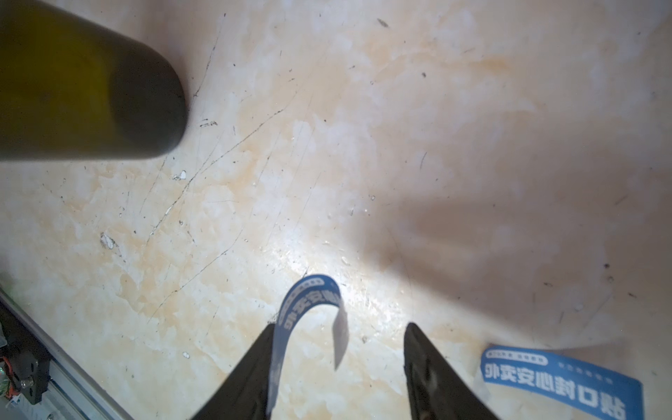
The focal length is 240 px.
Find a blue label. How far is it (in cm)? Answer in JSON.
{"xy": [584, 385], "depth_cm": 10.7}
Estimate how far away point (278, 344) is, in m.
0.09
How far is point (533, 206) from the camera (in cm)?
11.3
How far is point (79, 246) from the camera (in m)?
0.24
